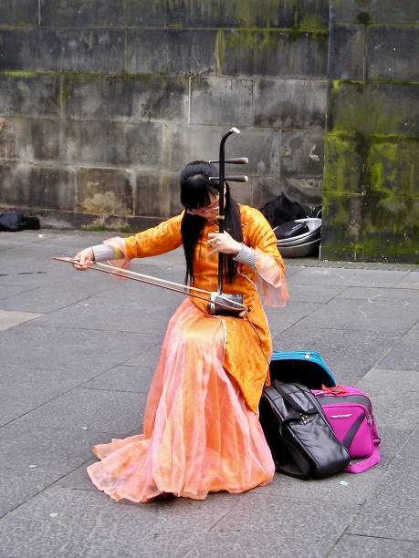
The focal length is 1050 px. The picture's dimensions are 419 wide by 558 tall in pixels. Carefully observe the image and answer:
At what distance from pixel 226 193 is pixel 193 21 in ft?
24.8

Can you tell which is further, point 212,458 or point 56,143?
point 56,143

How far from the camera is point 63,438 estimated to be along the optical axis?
5.77 metres

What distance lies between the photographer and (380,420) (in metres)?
6.05

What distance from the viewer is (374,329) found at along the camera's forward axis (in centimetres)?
830

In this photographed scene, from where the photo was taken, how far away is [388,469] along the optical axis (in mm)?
5258

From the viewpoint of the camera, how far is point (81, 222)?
517 inches

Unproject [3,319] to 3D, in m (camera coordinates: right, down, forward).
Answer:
(-1.70, 0.33, 8.67)

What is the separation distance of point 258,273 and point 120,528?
135 cm

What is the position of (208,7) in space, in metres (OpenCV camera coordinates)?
(-0.01, -3.12, 12.10)

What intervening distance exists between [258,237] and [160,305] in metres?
4.10

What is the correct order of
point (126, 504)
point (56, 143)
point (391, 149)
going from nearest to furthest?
point (126, 504) < point (391, 149) < point (56, 143)

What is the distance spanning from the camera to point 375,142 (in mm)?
11078

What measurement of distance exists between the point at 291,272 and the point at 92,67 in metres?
3.83

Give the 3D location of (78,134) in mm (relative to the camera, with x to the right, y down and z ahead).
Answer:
(-1604, -1778, 12961)

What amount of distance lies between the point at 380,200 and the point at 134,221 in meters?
3.21

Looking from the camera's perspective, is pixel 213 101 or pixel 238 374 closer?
pixel 238 374

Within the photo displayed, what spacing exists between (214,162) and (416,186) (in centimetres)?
641

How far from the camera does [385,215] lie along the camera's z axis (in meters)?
11.1

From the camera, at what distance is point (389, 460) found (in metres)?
5.38

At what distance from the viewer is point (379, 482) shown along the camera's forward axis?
5059mm

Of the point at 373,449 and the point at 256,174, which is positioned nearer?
the point at 373,449

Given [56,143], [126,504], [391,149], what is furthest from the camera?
[56,143]
